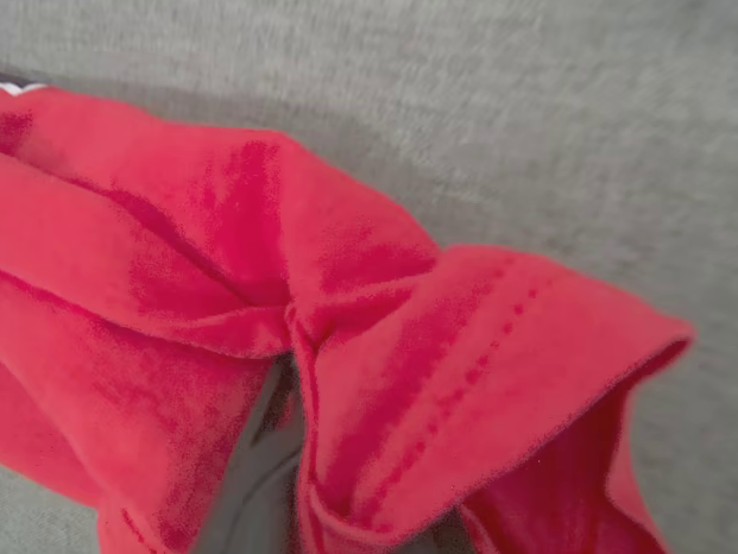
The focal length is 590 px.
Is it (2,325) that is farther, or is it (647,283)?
(2,325)

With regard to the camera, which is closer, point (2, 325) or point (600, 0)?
point (600, 0)

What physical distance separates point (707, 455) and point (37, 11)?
17.0 centimetres

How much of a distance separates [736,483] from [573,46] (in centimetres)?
7.5

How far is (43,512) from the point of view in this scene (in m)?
0.17

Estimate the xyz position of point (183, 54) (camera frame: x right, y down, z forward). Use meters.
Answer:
(-0.040, -0.048, 0.123)

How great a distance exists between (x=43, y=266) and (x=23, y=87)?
52mm

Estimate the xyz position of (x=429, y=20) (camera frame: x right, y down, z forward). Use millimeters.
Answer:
(11, -46, 106)

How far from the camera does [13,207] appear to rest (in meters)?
0.12

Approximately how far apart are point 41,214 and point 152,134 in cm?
2.9

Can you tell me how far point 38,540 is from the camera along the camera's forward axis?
0.583ft

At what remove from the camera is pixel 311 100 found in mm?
115

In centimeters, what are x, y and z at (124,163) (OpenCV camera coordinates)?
(-5.3, -2.4, 12.2)

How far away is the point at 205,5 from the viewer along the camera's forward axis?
121 millimetres

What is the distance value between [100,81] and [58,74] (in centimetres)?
1.4

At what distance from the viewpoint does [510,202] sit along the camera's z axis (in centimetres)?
10.5

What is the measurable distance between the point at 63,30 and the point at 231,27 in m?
0.05

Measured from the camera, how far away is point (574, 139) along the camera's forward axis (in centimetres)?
10.1

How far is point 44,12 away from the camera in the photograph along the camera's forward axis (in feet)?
0.45

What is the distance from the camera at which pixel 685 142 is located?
9.6 centimetres
